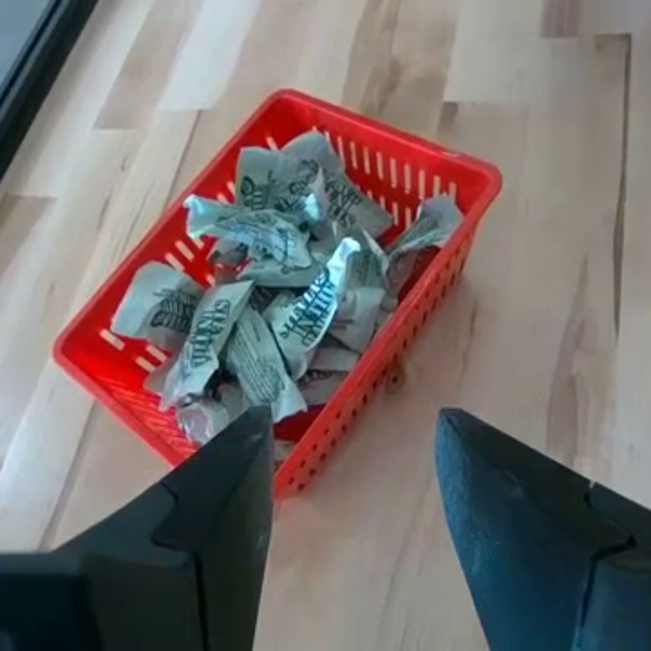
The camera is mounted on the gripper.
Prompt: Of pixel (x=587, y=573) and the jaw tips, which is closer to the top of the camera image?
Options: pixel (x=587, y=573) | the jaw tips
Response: the jaw tips

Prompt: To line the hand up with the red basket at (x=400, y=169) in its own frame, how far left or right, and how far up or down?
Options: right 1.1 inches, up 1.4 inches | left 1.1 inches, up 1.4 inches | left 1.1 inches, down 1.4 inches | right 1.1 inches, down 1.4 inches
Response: right 1.1 inches, up 1.4 inches

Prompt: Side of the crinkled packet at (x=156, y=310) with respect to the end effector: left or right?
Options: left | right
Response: left

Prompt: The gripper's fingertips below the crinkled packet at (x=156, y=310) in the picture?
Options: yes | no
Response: yes

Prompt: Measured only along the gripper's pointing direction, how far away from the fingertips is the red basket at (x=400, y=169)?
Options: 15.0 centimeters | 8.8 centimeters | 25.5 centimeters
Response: 15.0 centimeters

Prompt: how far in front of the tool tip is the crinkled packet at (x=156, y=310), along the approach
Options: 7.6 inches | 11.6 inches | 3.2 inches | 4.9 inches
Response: 4.9 inches

